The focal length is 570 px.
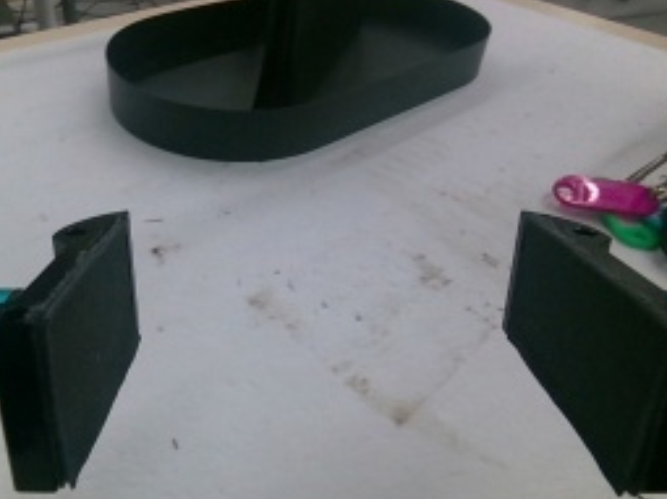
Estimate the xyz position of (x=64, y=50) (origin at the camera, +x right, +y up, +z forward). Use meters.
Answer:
(-0.190, 0.140, 0.378)

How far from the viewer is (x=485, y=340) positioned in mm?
221

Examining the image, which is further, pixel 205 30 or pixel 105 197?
pixel 205 30

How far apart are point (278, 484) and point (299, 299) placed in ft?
0.25

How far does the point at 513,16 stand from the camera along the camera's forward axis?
549 mm

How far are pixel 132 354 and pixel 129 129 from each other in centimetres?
22.8

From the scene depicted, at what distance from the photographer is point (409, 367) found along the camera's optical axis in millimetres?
205

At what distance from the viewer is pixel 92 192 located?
10.18 inches

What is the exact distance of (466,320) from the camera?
22.8cm

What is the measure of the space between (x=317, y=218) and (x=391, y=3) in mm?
296

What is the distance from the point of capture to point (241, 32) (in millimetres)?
416

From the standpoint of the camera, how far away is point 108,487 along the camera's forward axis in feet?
0.51

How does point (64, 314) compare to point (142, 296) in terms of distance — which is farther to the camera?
point (142, 296)

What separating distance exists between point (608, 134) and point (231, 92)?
0.782 feet

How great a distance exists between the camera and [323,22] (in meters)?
0.33

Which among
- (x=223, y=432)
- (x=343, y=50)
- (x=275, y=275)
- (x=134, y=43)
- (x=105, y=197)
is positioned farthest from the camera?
(x=343, y=50)

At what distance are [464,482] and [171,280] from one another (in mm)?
126

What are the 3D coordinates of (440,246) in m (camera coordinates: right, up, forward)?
(0.047, 0.001, 0.261)

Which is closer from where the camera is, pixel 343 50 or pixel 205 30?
pixel 205 30

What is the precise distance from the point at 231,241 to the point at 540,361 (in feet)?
0.54

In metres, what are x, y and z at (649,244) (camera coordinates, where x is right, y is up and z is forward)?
(0.146, 0.003, 0.280)

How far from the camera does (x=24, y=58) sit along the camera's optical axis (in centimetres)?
36.0

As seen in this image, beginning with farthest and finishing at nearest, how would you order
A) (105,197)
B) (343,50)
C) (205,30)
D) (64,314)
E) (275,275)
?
(343,50) > (205,30) > (105,197) > (275,275) > (64,314)
